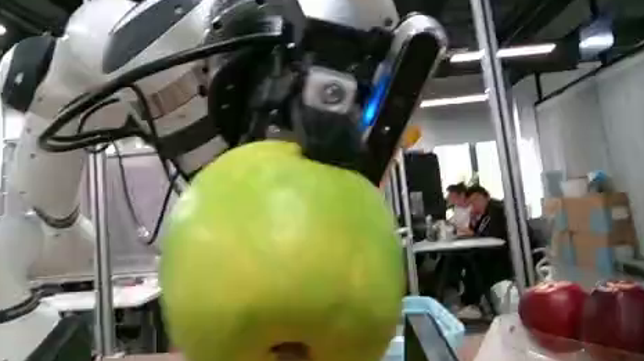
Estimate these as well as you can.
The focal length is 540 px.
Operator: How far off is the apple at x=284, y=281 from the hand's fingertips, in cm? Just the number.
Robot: 2.0
